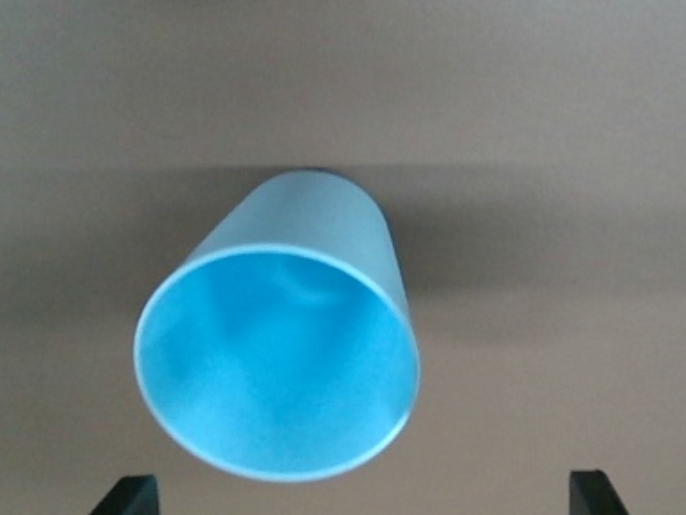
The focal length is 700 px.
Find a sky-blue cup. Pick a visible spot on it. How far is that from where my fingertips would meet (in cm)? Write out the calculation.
Where the fingertips would meet: pixel (367, 481), depth ~ 16.4 cm
Sky-blue cup: pixel (279, 352), depth ~ 24.1 cm
Forward = object depth - fingertip depth = 24.1 - 16.4 = 7.7 cm
Right of the fingertips ~ -3.5 cm
Down from the fingertips ~ -1.7 cm
Straight-line distance = sqrt(forward**2 + right**2 + down**2) = sqrt(7.7**2 + (-3.5)**2 + (-1.7)**2) = 8.6 cm
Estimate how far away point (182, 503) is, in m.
0.316
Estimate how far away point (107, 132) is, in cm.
24.3
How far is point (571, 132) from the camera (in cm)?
24.4
